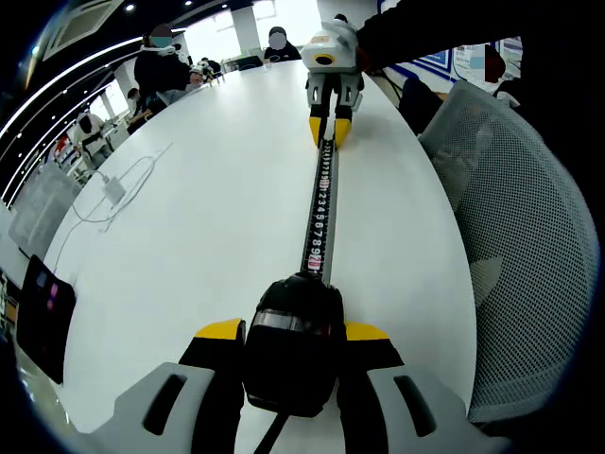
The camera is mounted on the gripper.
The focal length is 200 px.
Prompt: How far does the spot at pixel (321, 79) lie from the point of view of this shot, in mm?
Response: Roughly 253 millimetres from the viewpoint.

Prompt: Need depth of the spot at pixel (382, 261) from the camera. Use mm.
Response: It's 181 millimetres away.

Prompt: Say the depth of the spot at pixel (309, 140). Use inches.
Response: The spot at pixel (309, 140) sits about 12.7 inches away.

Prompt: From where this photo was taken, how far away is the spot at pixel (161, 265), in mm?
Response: Approximately 207 millimetres.

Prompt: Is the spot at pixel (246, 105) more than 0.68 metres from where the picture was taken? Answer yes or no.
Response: no

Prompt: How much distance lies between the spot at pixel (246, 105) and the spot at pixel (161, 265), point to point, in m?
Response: I'd say 0.529 metres.

